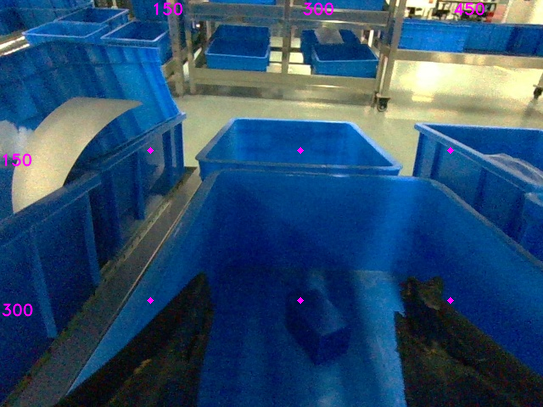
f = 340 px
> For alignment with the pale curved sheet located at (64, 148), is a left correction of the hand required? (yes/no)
yes
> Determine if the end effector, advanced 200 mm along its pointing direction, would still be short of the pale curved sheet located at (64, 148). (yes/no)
yes
